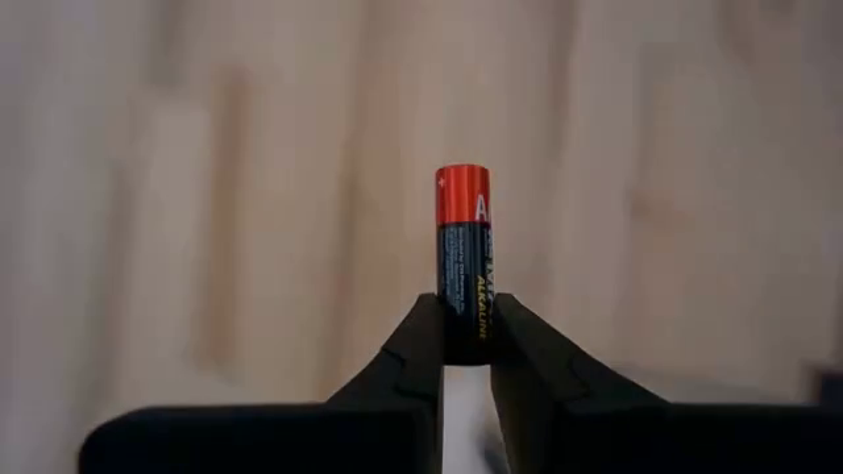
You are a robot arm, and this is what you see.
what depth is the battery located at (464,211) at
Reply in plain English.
The depth of the battery located at (464,211) is 10.3 centimetres.
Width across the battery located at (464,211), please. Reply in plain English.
For the battery located at (464,211), the width is 1.3 centimetres.
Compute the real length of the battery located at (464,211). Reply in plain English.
The maximum extent of the battery located at (464,211) is roughly 4.7 centimetres.
